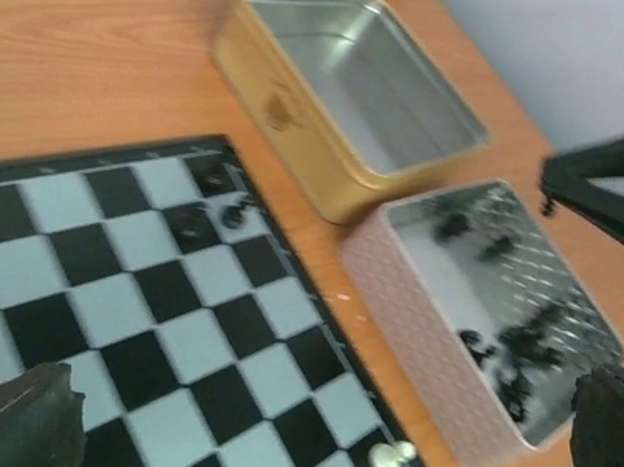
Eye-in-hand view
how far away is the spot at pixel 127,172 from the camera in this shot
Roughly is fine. That's 13 inches.
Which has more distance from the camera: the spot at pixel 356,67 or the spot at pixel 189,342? That's the spot at pixel 356,67.
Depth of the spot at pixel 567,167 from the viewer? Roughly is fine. About 13 inches from the camera.
